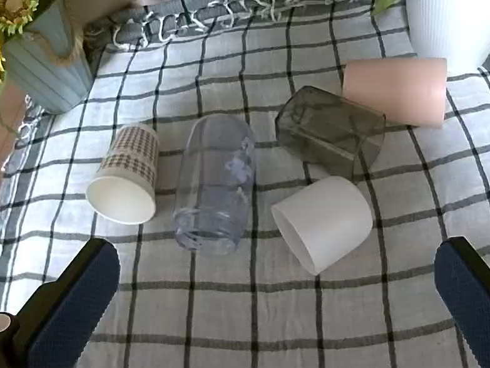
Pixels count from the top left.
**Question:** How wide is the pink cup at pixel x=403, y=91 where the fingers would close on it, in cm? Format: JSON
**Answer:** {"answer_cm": 6.5}

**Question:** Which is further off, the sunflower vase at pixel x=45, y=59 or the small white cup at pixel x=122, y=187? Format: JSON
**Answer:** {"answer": "sunflower vase"}

